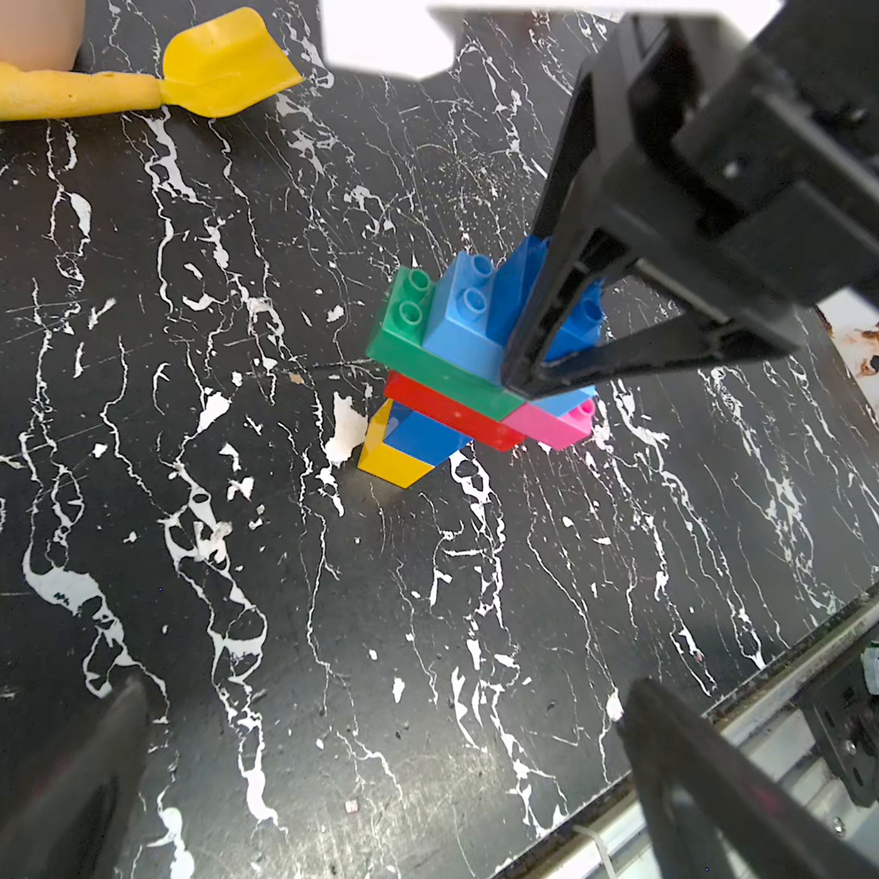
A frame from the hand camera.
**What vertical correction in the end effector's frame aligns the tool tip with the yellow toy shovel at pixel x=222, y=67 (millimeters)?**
143 up

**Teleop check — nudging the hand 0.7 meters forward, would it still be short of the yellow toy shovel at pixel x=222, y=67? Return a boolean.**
False

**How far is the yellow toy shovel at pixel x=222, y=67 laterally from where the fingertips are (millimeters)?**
115 left

